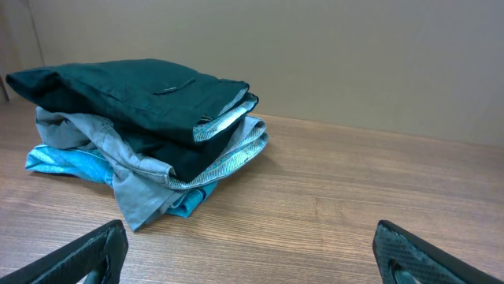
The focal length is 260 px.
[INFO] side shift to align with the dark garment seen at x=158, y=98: 114 millimeters to the left.
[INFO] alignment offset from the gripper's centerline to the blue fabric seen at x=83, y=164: 215 millimeters to the left, then 94 millimeters down.
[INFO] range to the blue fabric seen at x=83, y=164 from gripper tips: 312 millimeters.
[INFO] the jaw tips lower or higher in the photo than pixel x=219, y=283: Higher.
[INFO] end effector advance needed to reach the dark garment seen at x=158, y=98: 230 millimeters.
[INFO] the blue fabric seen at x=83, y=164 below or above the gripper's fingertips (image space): Above.
